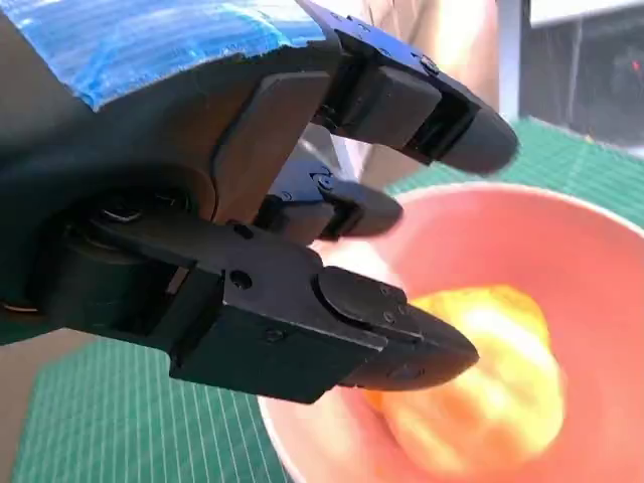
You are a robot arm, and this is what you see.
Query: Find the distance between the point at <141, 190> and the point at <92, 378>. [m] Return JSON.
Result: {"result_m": 0.371}
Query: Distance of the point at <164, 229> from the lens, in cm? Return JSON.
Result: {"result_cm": 6.1}
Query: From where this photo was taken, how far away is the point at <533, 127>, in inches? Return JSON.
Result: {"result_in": 17.1}
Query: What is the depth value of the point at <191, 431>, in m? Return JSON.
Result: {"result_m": 0.289}
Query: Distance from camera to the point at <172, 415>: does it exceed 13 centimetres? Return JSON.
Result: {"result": true}
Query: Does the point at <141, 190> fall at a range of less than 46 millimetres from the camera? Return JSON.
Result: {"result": false}
